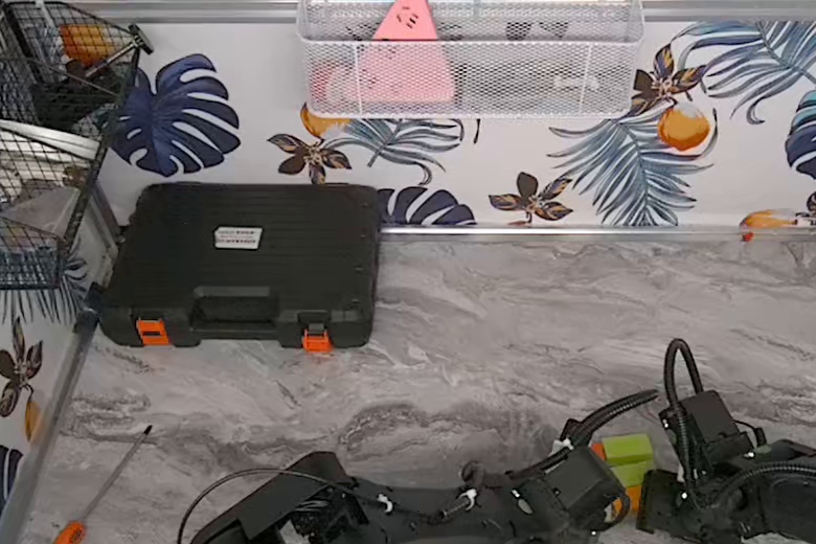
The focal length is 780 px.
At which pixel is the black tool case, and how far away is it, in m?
(214, 266), 1.118 m
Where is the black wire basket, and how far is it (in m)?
(25, 96), 0.958 m
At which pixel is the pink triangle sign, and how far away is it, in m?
(406, 64), 0.882 m
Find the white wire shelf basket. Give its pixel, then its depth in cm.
(575, 47), 86.3 cm
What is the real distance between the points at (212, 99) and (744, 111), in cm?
75.0
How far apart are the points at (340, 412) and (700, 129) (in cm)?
65.2
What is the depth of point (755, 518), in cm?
66.1
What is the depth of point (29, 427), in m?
1.062
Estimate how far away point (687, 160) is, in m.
1.178
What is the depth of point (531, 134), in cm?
114.0
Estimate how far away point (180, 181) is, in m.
1.208
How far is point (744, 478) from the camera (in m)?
0.652
